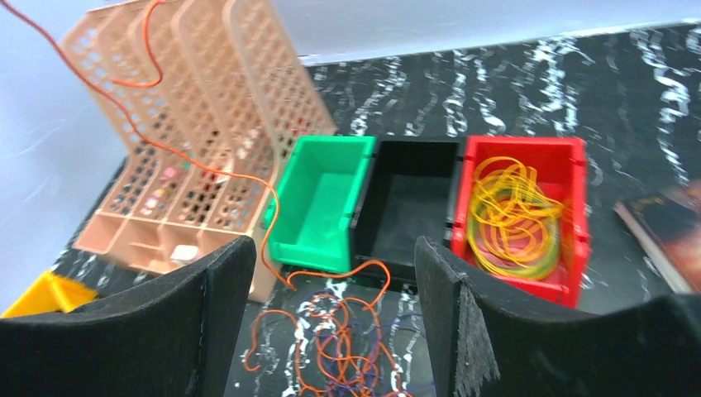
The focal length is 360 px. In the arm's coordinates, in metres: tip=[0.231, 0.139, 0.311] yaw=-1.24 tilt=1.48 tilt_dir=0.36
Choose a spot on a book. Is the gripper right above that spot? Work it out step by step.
Book: pixel (660, 215)
Going straight down, the gripper lands at: (437, 366)
Offset right in the image ≈ 0.257 m
Offset up in the image ≈ 0.127 m
Image right, in the arm's axes = (cos(yaw), sin(yaw)) = (cos(-1.24), sin(-1.24)) = (0.325, -0.946)
Image up, in the arm's axes = (-sin(yaw), cos(yaw)) = (0.946, 0.325)
Move = offset right * image right + offset up * image up = 0.257 * (0.325, -0.946) + 0.127 * (0.946, 0.325) = (0.204, -0.202) m
Goal = tip + move = (0.231, 0.139) + (0.204, -0.202) = (0.435, -0.063) m
Length of the move = sqrt(0.204^2 + (-0.202)^2) = 0.287 m
Lined up (within 0.02 m)? 0.287 >= 0.02, so no
